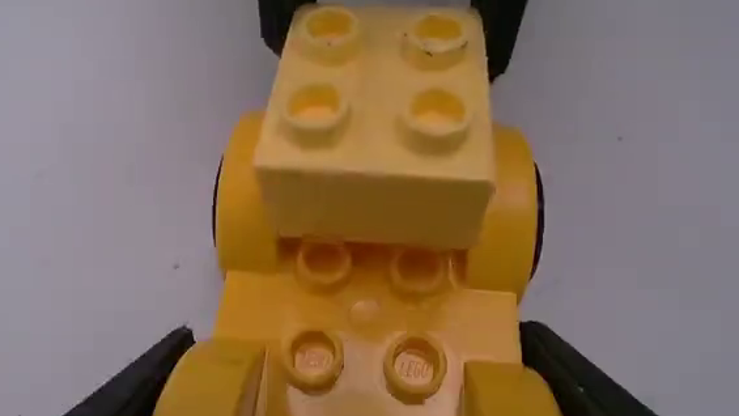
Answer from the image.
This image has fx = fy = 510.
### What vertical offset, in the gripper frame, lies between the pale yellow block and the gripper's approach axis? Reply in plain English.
Moving 46 millimeters up aligns it.

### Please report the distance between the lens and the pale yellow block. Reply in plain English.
It's 72 millimeters away.

